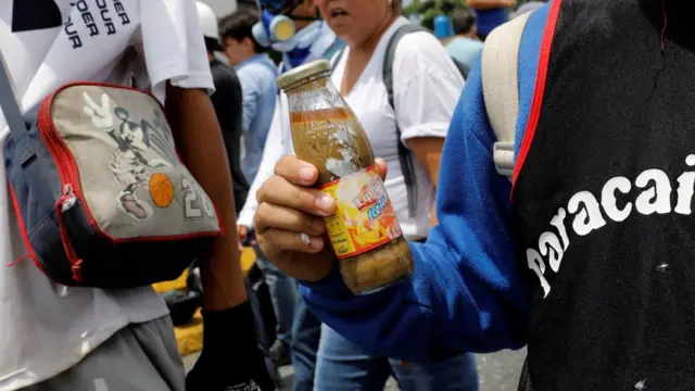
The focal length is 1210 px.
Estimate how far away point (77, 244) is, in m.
1.039
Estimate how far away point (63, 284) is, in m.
1.068
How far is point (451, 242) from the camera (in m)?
1.013
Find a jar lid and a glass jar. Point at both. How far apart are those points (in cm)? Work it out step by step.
Jar lid: at (303, 73), depth: about 96.3 cm
Glass jar: at (345, 181), depth: about 94.4 cm
Offset in the image plane: about 9.3 cm
Depth offset = 96.3 - 94.4 = 1.9 cm
Straight-line distance = sqrt(offset in the image plane^2 + depth offset^2) = sqrt(9.3^2 + 1.9^2) = 9.5 cm
